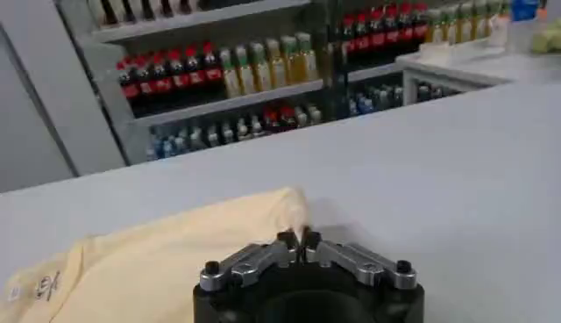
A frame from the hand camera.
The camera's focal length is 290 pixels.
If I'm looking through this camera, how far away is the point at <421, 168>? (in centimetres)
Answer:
about 39.8 centimeters
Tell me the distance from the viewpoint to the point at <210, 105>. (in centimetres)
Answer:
about 124.8 centimeters
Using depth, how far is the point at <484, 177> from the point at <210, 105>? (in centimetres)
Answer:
about 108.7 centimeters
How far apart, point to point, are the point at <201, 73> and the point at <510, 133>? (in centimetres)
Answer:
about 110.5 centimeters
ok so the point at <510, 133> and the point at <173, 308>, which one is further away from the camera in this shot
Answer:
the point at <510, 133>
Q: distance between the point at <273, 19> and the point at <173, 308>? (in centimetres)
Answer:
about 150.8 centimeters
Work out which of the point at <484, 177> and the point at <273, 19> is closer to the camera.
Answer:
the point at <484, 177>
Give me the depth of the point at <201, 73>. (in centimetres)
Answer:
about 123.0 centimeters
